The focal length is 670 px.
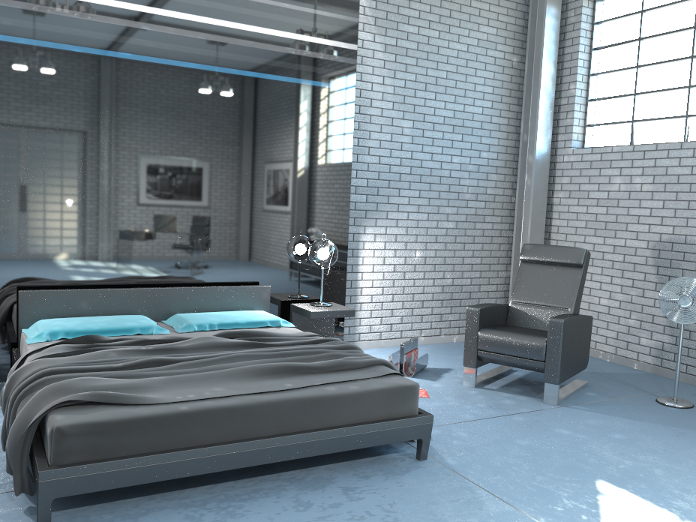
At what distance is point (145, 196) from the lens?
197 inches

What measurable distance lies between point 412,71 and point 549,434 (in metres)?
3.61

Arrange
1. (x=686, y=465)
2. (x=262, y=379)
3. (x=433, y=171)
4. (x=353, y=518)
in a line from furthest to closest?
(x=433, y=171)
(x=686, y=465)
(x=262, y=379)
(x=353, y=518)

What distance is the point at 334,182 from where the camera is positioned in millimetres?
5764

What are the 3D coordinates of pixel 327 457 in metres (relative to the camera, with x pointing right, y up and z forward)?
(-0.11, -1.05, 3.57)

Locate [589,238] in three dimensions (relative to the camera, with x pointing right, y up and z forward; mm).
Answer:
(2338, 214, 6420)

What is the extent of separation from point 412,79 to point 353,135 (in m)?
0.83

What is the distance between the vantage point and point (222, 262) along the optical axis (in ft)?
17.6

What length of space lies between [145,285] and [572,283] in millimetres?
3326

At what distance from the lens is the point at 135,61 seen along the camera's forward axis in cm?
488

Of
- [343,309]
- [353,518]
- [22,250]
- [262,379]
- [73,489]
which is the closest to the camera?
[73,489]

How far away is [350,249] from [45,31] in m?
2.96

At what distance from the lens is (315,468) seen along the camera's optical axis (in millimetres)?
3414

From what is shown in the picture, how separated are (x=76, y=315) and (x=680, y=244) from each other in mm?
4830

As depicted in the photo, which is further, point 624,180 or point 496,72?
point 496,72

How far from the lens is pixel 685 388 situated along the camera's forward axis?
535cm

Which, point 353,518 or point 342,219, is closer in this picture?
point 353,518

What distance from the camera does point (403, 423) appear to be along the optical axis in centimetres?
345

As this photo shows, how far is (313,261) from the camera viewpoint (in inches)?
215

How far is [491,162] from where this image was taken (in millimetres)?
6778

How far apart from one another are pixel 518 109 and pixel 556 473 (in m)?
4.39

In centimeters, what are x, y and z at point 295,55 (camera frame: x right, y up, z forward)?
(-43, 168, 548)

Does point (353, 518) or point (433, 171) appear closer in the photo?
point (353, 518)
